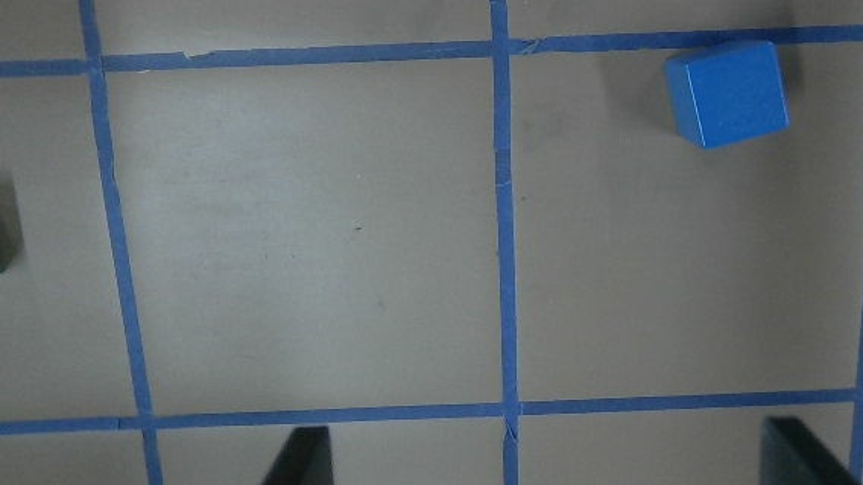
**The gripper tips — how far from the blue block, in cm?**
Approx. 27.3 cm.

